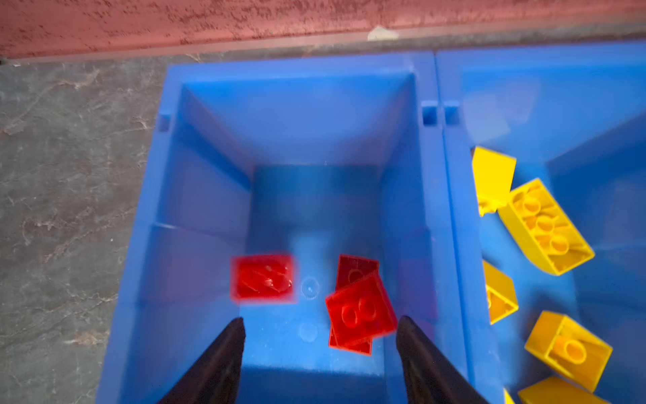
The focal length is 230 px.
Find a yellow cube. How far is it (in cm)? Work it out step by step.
Pixel: (570, 349)
Edges: (555, 370), (583, 328)
Span in pixels = √((583 − 555)² + (370 − 328)²) = 50 px
Physical span ≈ 3.4 cm
Depth = focal length × physical span / span in pixels = 230 × 3.4 / 50 = 15.6 cm
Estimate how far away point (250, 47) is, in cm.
28.1
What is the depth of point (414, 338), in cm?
7.9
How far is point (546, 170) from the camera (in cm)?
20.3
